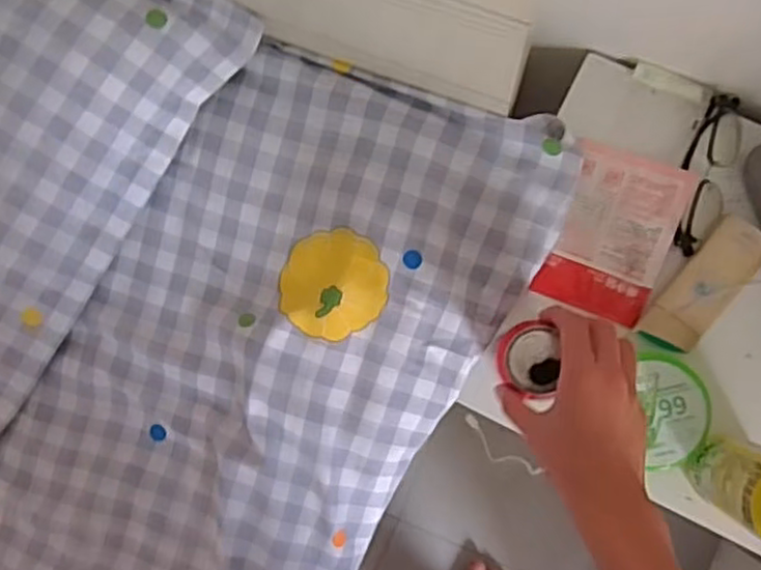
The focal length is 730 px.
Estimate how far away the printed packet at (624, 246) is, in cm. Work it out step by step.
Endpoints: (642, 157), (586, 314)
Physical size ≈ 15.5 cm
Size in pixels = sqrt((642 - 586)^2 + (314 - 157)^2) = 167 px
Depth = focal length * physical size / size in pixels = 730 * 15.5 / 167 = 67.8 cm
